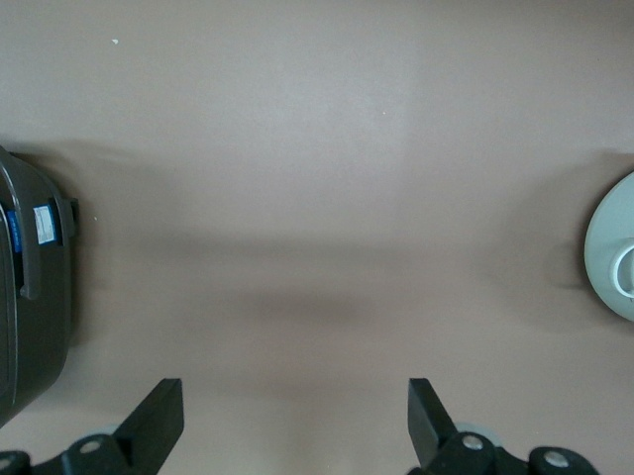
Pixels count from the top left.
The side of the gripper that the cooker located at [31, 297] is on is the left.
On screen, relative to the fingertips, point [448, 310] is higher.
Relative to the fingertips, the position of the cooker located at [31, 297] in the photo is higher.
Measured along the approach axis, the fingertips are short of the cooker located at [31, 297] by 27.0 cm.
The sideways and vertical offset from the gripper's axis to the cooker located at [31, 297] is 32.1 cm left and 2.5 cm down.
